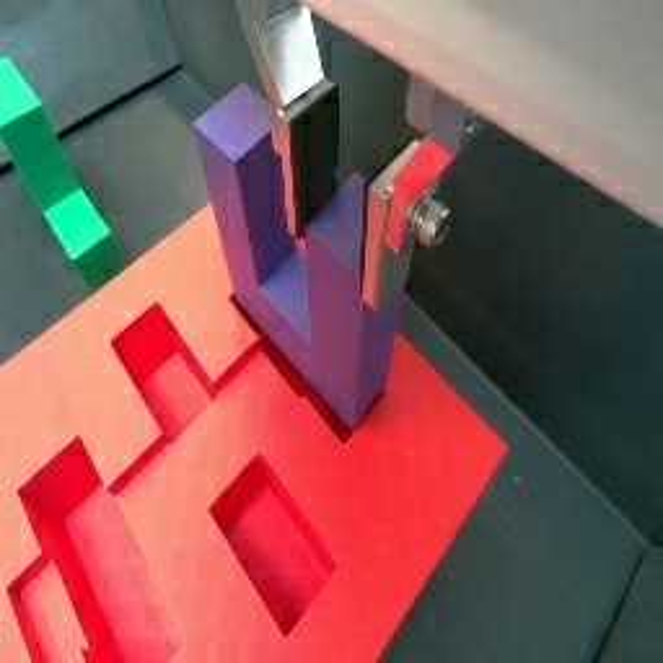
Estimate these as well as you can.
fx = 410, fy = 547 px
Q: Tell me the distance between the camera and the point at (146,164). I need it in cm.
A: 39.1cm
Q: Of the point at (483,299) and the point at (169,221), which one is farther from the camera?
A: the point at (169,221)
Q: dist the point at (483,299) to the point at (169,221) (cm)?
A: 26.7cm
